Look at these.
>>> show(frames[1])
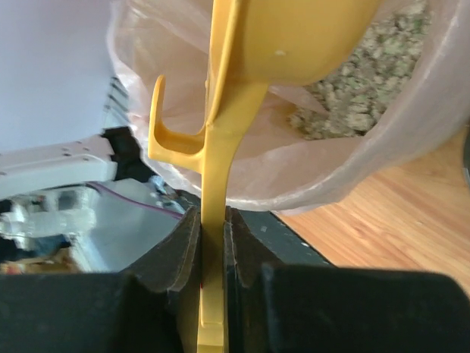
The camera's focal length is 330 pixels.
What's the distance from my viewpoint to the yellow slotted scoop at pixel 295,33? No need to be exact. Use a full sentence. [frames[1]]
The distance between the lens and the yellow slotted scoop at pixel 295,33 is 0.08 meters.

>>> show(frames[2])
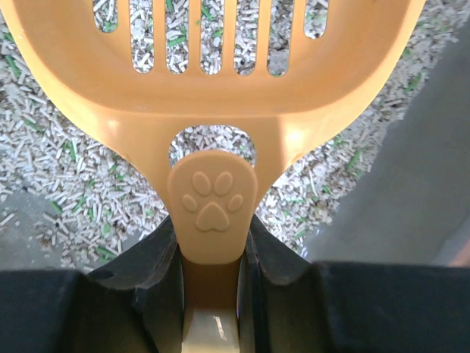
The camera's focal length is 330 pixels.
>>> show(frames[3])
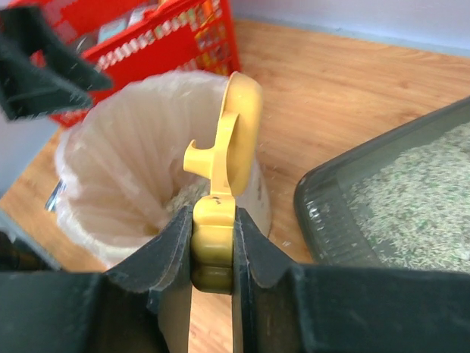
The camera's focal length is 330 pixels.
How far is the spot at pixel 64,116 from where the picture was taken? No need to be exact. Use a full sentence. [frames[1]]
Seen from the camera, the spot at pixel 64,116 lies at a depth of 0.76 meters.

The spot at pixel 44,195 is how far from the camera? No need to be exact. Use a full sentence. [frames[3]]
In camera coordinates, the spot at pixel 44,195 has a depth of 0.72 meters.

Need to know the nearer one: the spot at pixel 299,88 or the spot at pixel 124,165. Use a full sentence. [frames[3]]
In the comparison between the spot at pixel 299,88 and the spot at pixel 124,165, the closer to the camera is the spot at pixel 124,165.

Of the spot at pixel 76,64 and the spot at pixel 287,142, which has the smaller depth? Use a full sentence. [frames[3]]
Of the spot at pixel 76,64 and the spot at pixel 287,142, the shallower in depth is the spot at pixel 76,64.

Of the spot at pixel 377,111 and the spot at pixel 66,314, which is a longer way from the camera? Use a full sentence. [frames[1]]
Of the spot at pixel 377,111 and the spot at pixel 66,314, the one farther from the camera is the spot at pixel 377,111.

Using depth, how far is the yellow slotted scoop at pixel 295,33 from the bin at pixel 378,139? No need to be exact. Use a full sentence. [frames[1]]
Measured point to point, the yellow slotted scoop at pixel 295,33 and the bin at pixel 378,139 are 0.08 meters apart.

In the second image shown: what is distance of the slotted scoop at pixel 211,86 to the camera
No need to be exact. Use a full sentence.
The slotted scoop at pixel 211,86 appears at a camera distance of 0.10 meters.

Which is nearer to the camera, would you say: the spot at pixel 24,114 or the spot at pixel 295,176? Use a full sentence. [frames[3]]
Between the spot at pixel 24,114 and the spot at pixel 295,176, the one closer to the camera is the spot at pixel 24,114.

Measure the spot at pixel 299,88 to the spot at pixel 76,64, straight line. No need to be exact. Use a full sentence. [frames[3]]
The segment joining the spot at pixel 299,88 and the spot at pixel 76,64 has a length of 0.44 meters.

